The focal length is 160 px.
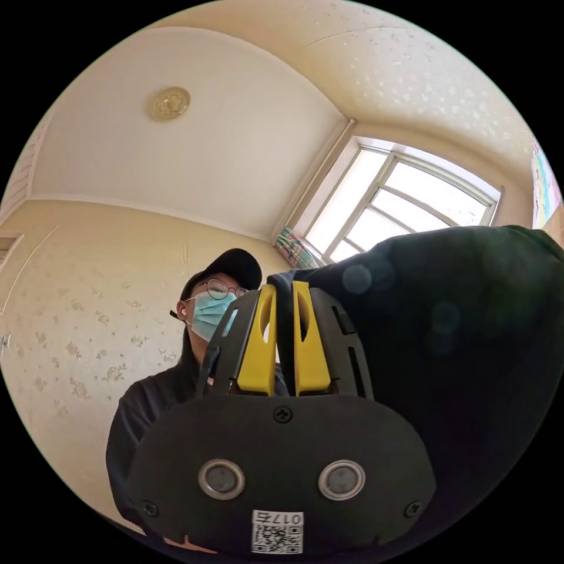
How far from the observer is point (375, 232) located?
1.680 meters

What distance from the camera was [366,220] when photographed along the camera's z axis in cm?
176.7

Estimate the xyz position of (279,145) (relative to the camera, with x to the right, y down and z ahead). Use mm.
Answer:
(-32, -1827, 1649)

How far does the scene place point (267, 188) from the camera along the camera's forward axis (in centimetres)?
207.1

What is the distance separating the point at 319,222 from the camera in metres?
2.320

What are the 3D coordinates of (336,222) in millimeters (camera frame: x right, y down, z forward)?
(749, -891, 2092)

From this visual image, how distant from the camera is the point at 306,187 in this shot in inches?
81.56

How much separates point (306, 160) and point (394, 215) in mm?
1383

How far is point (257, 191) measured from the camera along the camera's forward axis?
6.800 feet

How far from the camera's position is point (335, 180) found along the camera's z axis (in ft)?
6.539

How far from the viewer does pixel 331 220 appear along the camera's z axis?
2.167 meters

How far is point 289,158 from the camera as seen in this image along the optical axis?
5.961 ft

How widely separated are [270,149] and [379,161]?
56.49 inches

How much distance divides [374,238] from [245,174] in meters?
1.813

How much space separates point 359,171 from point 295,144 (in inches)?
36.98

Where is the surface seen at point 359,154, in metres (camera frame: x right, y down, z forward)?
(1.123, -1.926, 1.765)
